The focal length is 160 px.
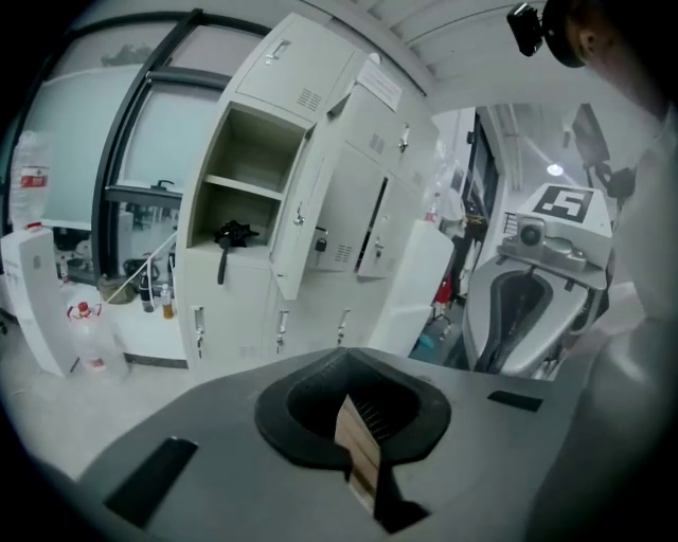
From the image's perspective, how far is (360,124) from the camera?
0.453 metres

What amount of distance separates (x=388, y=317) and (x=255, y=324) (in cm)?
67.2

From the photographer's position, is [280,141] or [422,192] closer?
[280,141]

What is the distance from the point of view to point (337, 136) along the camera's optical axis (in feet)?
0.751

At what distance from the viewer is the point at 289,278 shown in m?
0.278

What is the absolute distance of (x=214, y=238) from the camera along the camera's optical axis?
53.0 cm

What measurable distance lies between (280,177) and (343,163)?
1.458ft

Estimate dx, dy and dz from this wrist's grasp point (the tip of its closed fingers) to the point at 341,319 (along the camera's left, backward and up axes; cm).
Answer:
(0.7, -62.6, -17.9)

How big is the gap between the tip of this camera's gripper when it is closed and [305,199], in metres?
0.259

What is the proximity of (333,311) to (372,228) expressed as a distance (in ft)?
1.294

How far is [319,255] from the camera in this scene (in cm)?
54.2

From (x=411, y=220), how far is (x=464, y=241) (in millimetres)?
1123

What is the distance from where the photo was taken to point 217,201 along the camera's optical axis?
636 mm

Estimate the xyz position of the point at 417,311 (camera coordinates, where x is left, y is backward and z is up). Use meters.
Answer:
(-0.513, -0.995, -0.280)

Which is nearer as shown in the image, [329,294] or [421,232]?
[329,294]

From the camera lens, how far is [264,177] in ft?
2.328

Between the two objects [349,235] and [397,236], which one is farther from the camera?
[397,236]

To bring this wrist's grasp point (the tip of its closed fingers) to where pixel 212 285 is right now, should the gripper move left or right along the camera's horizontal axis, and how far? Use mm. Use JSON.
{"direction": "left", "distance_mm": 396}

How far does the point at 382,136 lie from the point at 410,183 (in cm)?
25.5

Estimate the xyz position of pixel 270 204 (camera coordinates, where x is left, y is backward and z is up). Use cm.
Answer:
(37.8, -77.9, 35.0)

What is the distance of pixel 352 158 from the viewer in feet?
1.599

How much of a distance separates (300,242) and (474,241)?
1.918 meters

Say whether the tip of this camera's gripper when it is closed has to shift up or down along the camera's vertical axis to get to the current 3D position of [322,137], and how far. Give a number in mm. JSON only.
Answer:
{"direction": "up", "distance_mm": 339}

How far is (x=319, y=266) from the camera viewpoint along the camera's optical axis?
0.561 meters

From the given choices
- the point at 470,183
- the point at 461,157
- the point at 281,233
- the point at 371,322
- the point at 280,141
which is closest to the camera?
the point at 281,233

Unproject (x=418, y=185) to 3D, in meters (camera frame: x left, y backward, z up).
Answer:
(-0.390, -0.704, 0.426)

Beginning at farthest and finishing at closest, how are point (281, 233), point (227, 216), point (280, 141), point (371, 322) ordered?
point (371, 322)
point (227, 216)
point (280, 141)
point (281, 233)
